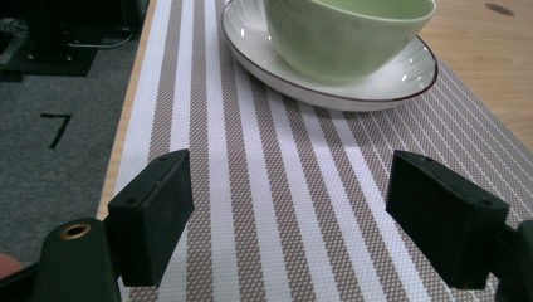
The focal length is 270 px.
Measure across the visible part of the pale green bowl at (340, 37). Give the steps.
Actual span ≈ 9.3 cm
Opposite edges: (272, 41), (410, 41)
Span in the image = 410 − 272 = 138 px
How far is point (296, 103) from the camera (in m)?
0.207
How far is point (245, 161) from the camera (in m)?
0.164
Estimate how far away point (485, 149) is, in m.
0.210
